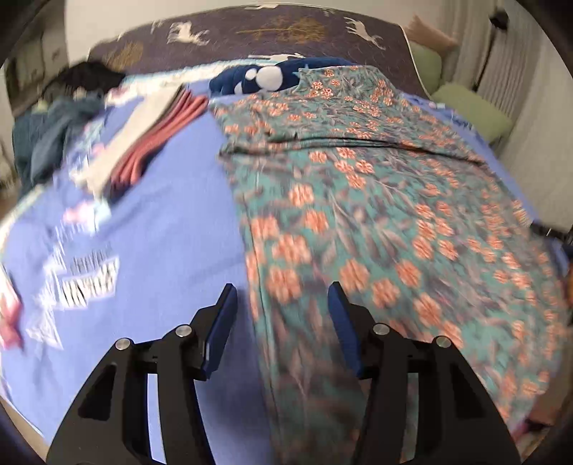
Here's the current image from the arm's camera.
How far is pixel [443, 204] located from pixel [470, 199]?
Options: 4 cm | 12 cm | 7 cm
7 cm
Is pixel [187, 171] more distant from the camera than 14 cm?
Options: No | Yes
Yes
Find the distance between pixel [443, 204] and the camera.
Options: 34 cm | 18 cm
18 cm
Checking: how far is pixel [427, 286] from pixel [402, 123]?
Options: 14 cm | 68 cm | 31 cm | 147 cm
31 cm
Going by depth from the camera, is pixel [175, 350] the nearer one relative to pixel [211, 126]?
Options: No | Yes
Yes
Can you tell how much farther the camera is from pixel [402, 123] than from pixel [427, 286]?
Options: 18 cm | 38 cm
18 cm
